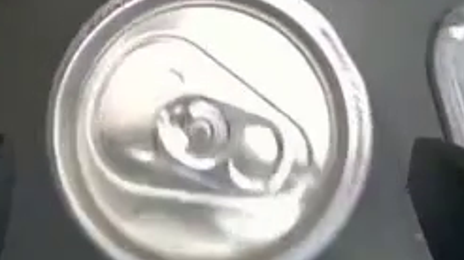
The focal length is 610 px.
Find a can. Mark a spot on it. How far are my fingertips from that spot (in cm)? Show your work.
Where the fingertips would meet: pixel (212, 154), depth ≈ 10.9 cm
Can: pixel (212, 119), depth ≈ 11.8 cm
Forward = object depth − fingertip depth = 11.8 − 10.9 = 0.9 cm
Right of the fingertips ≈ 0.1 cm
Down from the fingertips ≈ -0.5 cm
Distance = √(forward² + right² + down²) = √(0.9² + 0.1² + (-0.5)²) = 1.0 cm
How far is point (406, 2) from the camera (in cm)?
22.5
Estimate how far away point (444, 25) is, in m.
0.222
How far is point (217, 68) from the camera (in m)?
0.118
